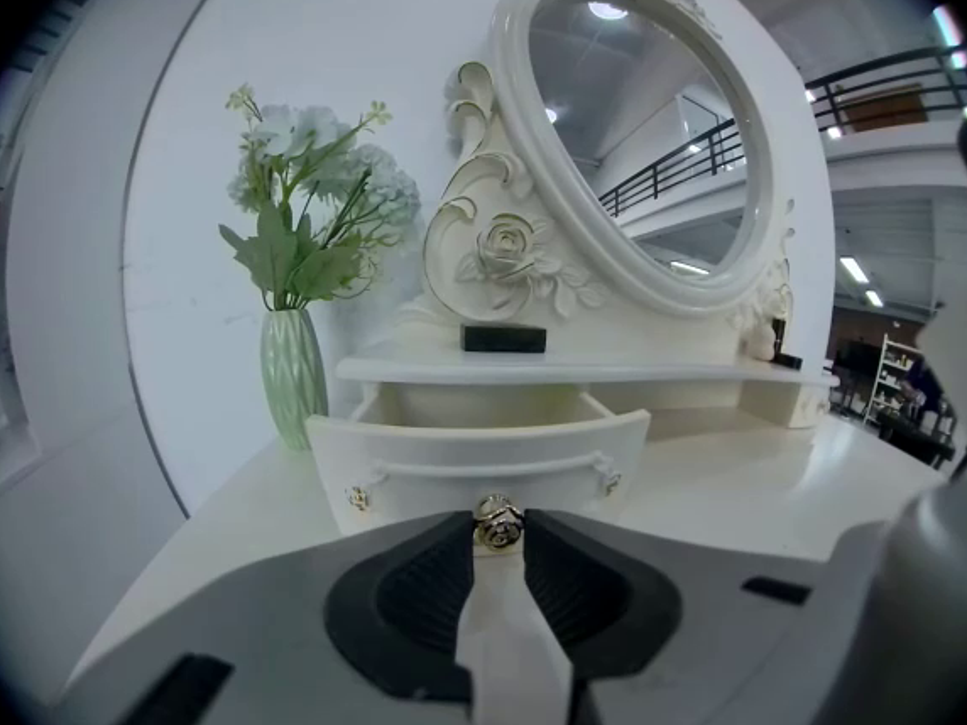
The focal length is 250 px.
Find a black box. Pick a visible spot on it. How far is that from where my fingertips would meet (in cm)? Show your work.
Where the fingertips would meet: at (513, 499), depth: about 11.0 cm
Black box: at (504, 340), depth: about 18.8 cm
Ahead = object depth - fingertip depth = 18.8 - 11.0 = 7.8 cm
Right of the fingertips: about -0.1 cm
Down from the fingertips: about -8.5 cm
Total distance = sqrt(ahead^2 + right^2 + down^2) = sqrt(7.8^2 + (-0.1)^2 + (-8.5)^2) = 11.5 cm
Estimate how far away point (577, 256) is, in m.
0.264
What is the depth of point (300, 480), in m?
0.167
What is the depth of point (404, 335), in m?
0.271
